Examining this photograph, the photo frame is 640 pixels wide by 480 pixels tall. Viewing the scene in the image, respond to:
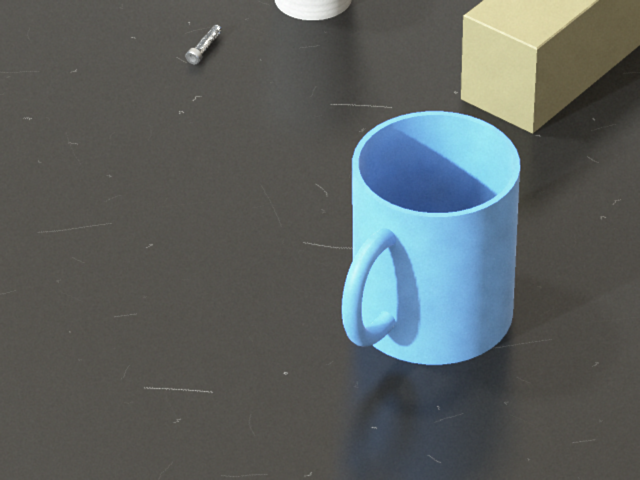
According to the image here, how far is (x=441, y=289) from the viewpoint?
142.0cm

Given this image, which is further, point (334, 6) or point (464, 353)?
point (334, 6)

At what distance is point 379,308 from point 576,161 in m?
0.196

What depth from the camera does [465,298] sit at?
1.428m

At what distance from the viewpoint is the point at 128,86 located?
1.638 m

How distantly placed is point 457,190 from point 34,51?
31.9 centimetres

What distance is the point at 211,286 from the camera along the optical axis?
1503 millimetres

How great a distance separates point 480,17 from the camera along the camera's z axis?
158.3 centimetres

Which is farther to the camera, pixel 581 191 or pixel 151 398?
pixel 581 191

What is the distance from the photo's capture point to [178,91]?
5.362 feet

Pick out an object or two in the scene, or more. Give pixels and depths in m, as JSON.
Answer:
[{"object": "bolt", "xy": [202, 45], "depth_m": 1.656}]

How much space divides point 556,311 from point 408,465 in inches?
5.55

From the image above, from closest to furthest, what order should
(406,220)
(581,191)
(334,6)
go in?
(406,220) → (581,191) → (334,6)

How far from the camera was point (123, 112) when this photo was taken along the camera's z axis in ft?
5.314

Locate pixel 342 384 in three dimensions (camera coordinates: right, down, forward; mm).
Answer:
(12, 75, 1444)

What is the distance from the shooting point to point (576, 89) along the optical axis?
162.0cm

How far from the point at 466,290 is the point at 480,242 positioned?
31 mm

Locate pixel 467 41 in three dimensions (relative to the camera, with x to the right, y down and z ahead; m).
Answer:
(0.085, -0.114, 1.594)
